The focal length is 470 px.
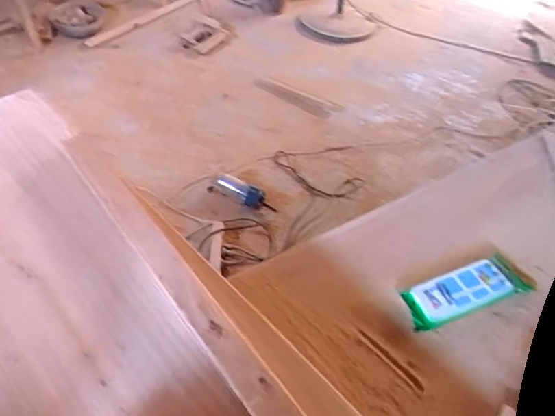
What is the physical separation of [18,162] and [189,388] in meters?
0.566

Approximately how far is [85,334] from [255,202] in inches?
42.23

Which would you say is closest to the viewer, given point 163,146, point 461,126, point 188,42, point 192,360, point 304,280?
point 192,360

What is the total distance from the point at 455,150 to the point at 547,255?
1068mm

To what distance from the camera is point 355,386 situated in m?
0.751

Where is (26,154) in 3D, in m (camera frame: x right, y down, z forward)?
(-0.478, -0.102, 0.885)

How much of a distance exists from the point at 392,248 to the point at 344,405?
0.490 meters

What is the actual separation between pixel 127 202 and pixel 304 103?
1576 mm

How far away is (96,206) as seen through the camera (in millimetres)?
766

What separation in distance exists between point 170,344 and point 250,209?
106.3cm

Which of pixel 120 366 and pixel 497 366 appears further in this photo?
pixel 497 366

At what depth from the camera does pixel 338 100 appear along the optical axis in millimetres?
2297

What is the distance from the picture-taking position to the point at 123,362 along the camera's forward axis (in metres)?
0.614

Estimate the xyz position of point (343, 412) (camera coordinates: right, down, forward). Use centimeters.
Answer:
(8.1, 25.2, 57.3)

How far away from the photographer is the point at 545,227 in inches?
41.24

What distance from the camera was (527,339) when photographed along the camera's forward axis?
31.31 inches

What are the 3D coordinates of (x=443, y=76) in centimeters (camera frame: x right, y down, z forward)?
(86.4, -68.5, 241.9)

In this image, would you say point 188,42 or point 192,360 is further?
point 188,42

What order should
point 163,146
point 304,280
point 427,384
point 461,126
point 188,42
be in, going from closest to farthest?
point 427,384 → point 304,280 → point 163,146 → point 461,126 → point 188,42

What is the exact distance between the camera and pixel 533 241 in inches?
40.64

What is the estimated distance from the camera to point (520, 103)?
7.437 ft

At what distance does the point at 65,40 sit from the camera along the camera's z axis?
2552 mm

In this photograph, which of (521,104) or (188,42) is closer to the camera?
(521,104)
